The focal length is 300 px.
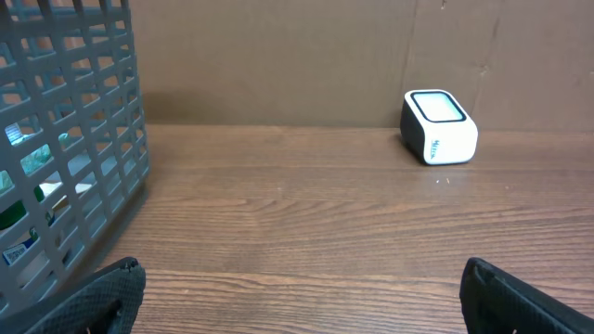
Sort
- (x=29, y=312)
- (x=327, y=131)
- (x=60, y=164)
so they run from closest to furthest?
(x=29, y=312) → (x=60, y=164) → (x=327, y=131)

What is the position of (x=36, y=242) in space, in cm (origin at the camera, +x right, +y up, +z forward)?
(-18.9, -5.4, 21.6)

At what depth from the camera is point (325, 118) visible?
0.617m

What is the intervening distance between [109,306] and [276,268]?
23.6 centimetres

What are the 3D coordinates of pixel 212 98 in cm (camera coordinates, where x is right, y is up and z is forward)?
(-17.4, 14.1, 61.2)

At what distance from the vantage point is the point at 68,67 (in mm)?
228

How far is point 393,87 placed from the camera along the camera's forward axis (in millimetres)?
575

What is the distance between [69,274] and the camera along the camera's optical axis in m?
0.250

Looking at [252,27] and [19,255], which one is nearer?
[19,255]

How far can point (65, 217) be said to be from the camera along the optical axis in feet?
0.797

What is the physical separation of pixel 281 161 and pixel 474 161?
0.315 m

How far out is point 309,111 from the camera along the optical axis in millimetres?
612

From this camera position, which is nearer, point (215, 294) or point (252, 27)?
point (215, 294)

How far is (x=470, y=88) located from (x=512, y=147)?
0.435 ft

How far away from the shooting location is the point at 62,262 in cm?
24.4

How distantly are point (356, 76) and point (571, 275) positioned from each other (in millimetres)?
422

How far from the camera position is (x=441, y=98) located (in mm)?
502
